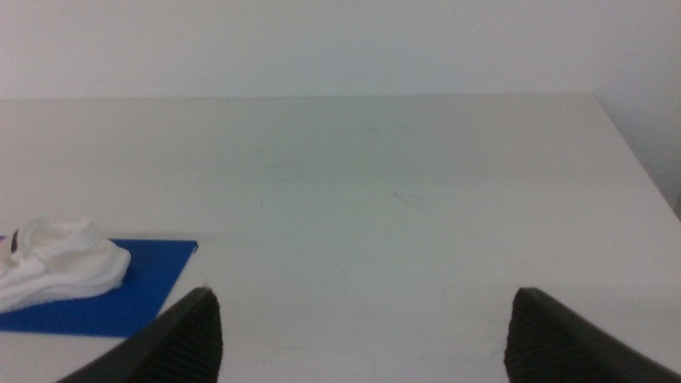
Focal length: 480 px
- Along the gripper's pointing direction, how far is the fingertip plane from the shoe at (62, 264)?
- ~21.2 centimeters.
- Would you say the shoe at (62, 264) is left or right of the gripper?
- Left.
